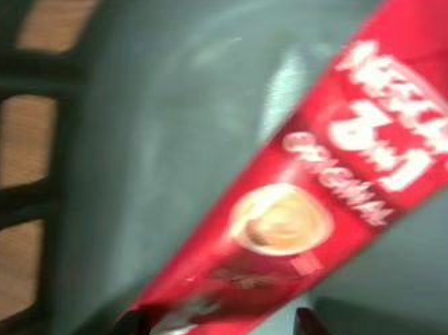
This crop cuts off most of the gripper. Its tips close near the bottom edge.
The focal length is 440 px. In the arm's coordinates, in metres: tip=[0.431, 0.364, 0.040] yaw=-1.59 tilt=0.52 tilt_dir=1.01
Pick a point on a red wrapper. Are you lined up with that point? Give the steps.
Red wrapper: at (445, 80)
Spot straight below the gripper: (242, 304)
Gap right in the image ≈ 0.040 m
Gap up in the image ≈ 0.055 m
Image right, in the arm's axes = (cos(yaw), sin(yaw)) = (cos(-1.59), sin(-1.59)) = (-0.019, -1.000)
Image up, in the arm's axes = (-sin(yaw), cos(yaw)) = (1.000, -0.019)
Move = gap right × image right + gap up × image up = 0.040 × (-0.019, -1.000) + 0.055 × (1.000, -0.019) = (0.054, -0.041) m
Target = tip + move = (0.431, 0.364) + (0.054, -0.041) = (0.485, 0.323) m
Length of the move = √(0.054² + (-0.041)²) = 0.068 m
Lined up (within 0.02 m)? 0.068 ≥ 0.02, so no
